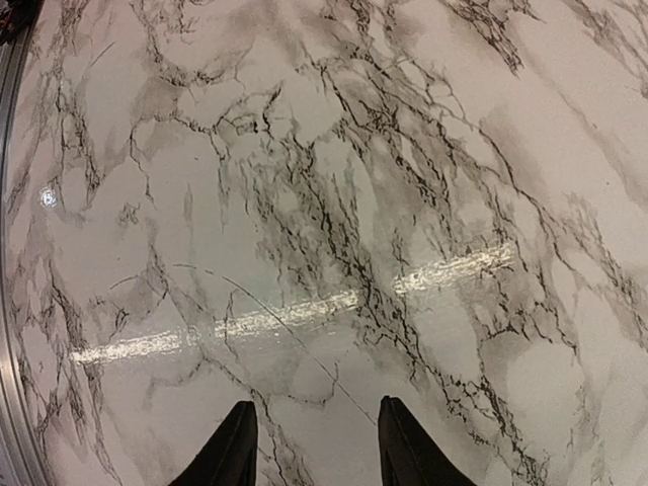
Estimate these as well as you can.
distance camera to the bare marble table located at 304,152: 171 mm
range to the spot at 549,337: 137 mm
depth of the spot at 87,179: 195 mm
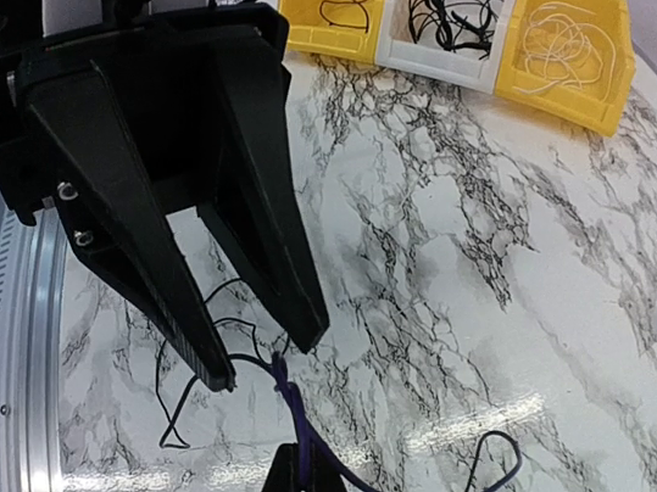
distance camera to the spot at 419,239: 325 mm
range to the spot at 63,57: 85 mm
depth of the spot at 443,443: 254 mm
